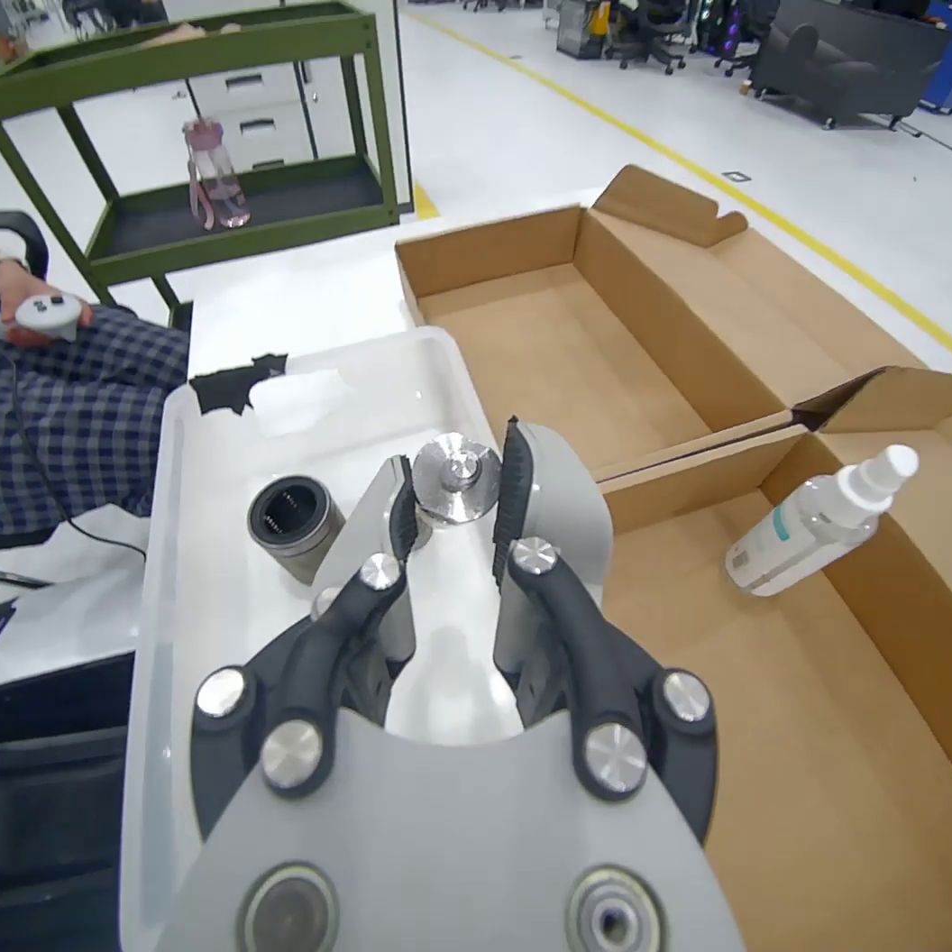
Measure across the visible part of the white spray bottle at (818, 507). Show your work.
Real span ≈ 4.1 cm
Endpoints: (804, 483), (845, 553)
Apparent span = √((845 − 804)² + (553 − 483)²) = 81 px
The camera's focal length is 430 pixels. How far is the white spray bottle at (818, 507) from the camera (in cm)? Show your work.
Distance from the camera = focal length × real span ÷ apparent span = 430 × 4.1 ÷ 81 = 21.8 cm
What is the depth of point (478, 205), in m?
1.864
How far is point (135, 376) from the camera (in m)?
0.552
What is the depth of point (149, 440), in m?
0.492
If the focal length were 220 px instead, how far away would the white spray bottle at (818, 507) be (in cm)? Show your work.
Distance from the camera = focal length × real span ÷ apparent span = 220 × 4.1 ÷ 81 = 11.1 cm
